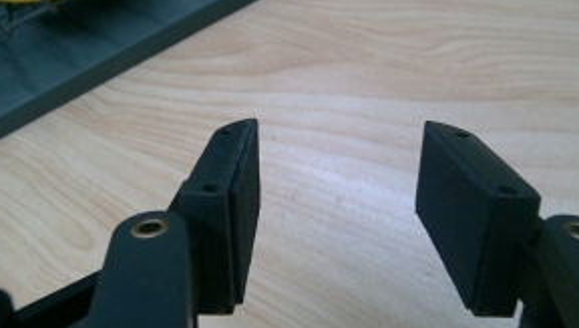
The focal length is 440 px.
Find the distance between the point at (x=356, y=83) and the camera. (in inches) It's roughly 8 in from the lens.
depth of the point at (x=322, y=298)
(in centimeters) That's 15 cm.
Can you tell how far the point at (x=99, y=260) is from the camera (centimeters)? About 19 cm.
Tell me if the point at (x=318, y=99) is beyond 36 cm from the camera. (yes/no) no
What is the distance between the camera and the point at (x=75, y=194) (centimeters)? That's 22 cm.
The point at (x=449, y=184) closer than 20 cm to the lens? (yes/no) yes
